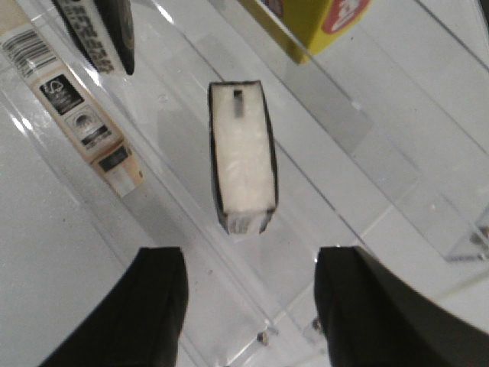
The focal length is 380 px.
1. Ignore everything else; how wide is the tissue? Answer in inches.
1.0 inches or so.
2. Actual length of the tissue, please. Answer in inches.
Somewhere around 2.6 inches.
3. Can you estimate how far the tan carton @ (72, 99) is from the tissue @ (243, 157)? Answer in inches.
~4.7 inches
